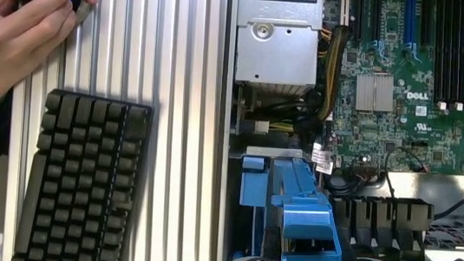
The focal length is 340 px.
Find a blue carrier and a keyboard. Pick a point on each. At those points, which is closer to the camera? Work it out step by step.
Blue carrier: pixel (304, 233), depth ≈ 12.3 cm
Keyboard: pixel (75, 206), depth ≈ 38.5 cm
Depths: 12.3 < 38.5
Closer to the camera: blue carrier
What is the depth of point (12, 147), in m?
0.42
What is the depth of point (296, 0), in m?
0.26
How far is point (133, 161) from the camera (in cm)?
39.1
